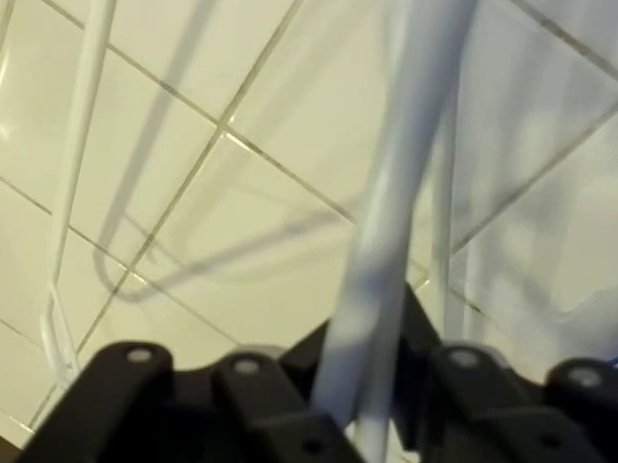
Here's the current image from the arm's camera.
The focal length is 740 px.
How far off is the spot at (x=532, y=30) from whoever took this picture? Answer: Approx. 26.2 centimeters
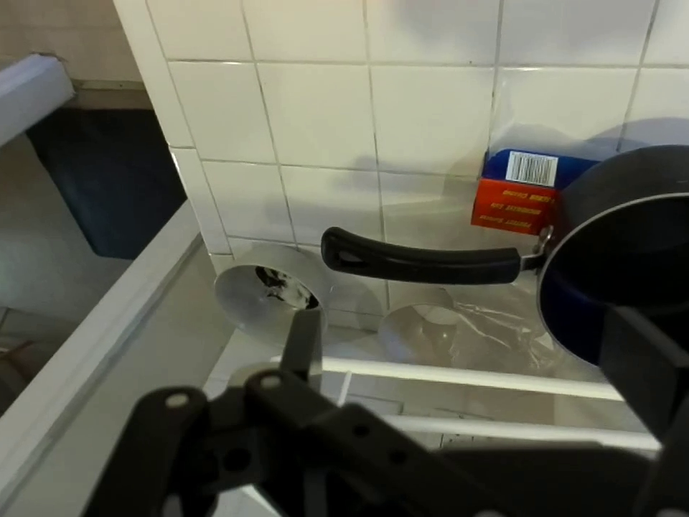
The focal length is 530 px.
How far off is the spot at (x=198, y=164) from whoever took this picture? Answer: Approx. 61.8 centimeters
